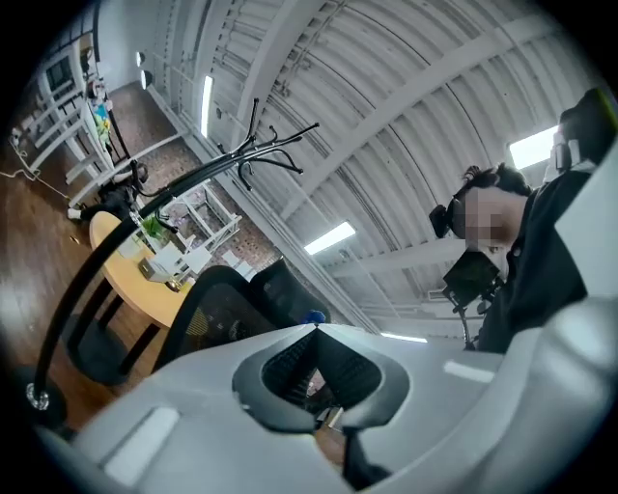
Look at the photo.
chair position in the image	(226,308)
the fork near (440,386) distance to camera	No fork in this image.
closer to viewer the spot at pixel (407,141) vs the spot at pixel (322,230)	The spot at pixel (407,141).
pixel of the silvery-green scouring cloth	Silvery-green scouring cloth not found.
